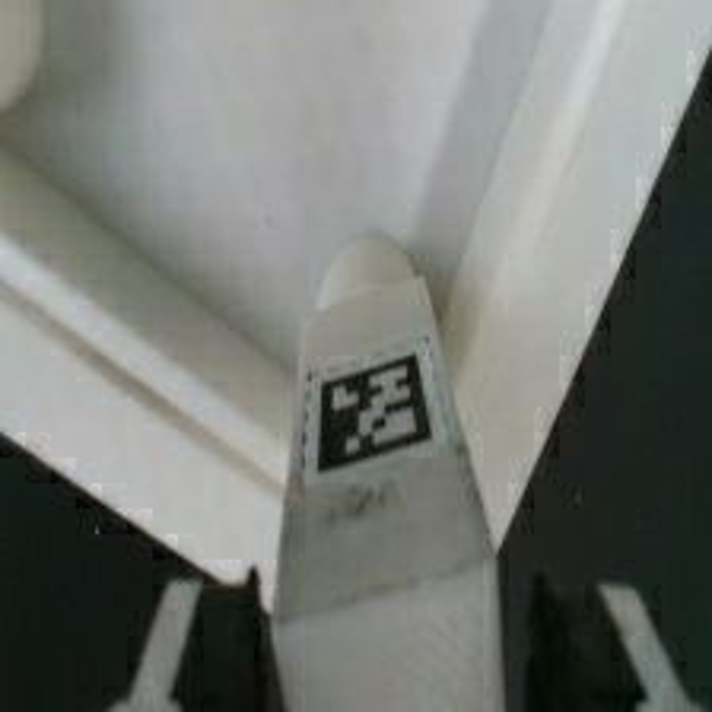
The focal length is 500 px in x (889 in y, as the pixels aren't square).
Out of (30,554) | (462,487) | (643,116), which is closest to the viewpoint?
(462,487)

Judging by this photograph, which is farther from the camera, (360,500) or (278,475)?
(278,475)

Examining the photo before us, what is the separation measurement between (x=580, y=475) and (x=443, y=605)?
0.413 feet

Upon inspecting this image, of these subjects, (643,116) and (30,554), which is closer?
(643,116)

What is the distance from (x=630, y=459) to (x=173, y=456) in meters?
0.147

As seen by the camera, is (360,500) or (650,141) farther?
(650,141)

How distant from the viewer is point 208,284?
5.97 inches

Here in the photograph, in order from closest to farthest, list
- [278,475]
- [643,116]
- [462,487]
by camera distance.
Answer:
[462,487] → [643,116] → [278,475]

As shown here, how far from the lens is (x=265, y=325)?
15.5 centimetres

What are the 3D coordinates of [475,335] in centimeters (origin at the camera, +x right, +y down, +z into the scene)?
(2.9, -0.2, 12.8)

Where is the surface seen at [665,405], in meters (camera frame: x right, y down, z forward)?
(0.101, 0.010, 0.167)

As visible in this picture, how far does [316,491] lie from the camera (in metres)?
0.080

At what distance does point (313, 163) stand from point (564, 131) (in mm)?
67

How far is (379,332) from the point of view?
0.109m

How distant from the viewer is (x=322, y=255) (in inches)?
5.93

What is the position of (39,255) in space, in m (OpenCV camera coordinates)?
(-0.080, -0.013, 0.125)

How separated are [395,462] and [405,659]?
0.019 metres

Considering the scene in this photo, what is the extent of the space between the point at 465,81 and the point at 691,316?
8.7 cm

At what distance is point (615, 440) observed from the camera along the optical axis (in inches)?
6.68

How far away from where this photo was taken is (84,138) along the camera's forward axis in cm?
14.1

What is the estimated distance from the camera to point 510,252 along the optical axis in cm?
12.4

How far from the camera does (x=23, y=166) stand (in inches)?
5.55
